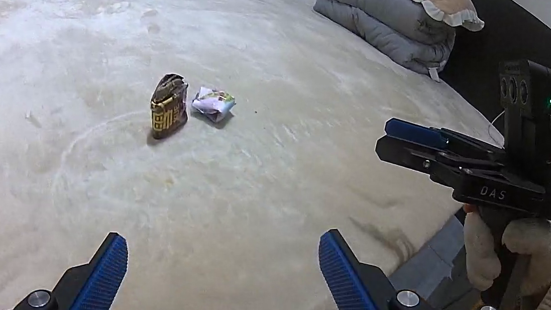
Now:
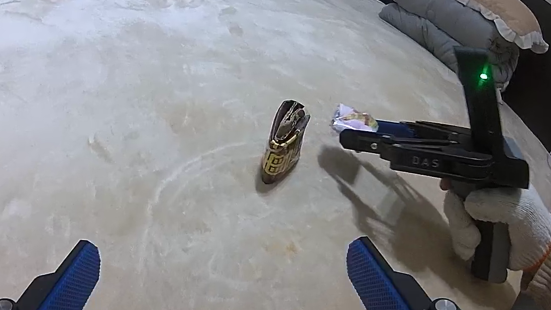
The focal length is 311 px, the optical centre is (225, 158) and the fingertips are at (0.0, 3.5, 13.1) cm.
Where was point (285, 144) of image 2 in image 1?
[162, 104]
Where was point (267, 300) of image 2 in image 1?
[143, 214]
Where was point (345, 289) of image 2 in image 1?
[214, 212]
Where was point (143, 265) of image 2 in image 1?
[55, 190]
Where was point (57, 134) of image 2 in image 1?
[3, 113]
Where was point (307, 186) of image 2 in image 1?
[191, 140]
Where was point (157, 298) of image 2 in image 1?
[61, 209]
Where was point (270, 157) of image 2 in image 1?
[153, 115]
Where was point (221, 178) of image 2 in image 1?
[121, 135]
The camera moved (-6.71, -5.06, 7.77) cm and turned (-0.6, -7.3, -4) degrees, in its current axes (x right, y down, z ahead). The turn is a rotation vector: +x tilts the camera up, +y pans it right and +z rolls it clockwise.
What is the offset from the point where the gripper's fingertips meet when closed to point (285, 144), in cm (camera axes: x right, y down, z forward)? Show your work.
In image 1: (162, 104)
Lens distortion: small
Corrected for the turn = (162, 104) rotated by (0.6, 7.3, 4) degrees = (206, 99)
Disparity in x = 206 − 285 = -79 px
Pixels from centre = 206 − 225 = -19 px
Depth = (focal length × move right − pixels from centre × move ahead) / disparity = (311 × (-6.71) − (-19) × 7.77) / (-79) = (-2086.81 − (-147.63)) / (-79) = -1939.18 / (-79) = 24.5 cm
Right of the camera = (x − centre x) × depth / focal length = (285 − 225) × 24.5 / 311 = 4.7 cm
Down from the camera = (y − centre y) × depth / focal length = (144 − 158) × 24.5 / 311 = -1.1 cm
From the fingertips = (right, down, depth) − fingertips = (4.7, -1.1, 24.5) − (0.0, 3.5, 13.1) = (4.7, -4.6, 11.4) cm
Between the fingers? no
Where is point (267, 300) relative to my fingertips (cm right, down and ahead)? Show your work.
In image 1: (143, 214)
Lens distortion: too large to triangulate
Estimated depth ≈ 18.4 cm
Right of the camera ≈ 2.7 cm
Down from the camera ≈ 9.1 cm
From the fingertips = (right, down, depth) − fingertips = (2.7, 9.1, 18.4) − (0.0, 3.5, 13.1) = (2.7, 5.6, 5.3) cm
Between the fingers? no
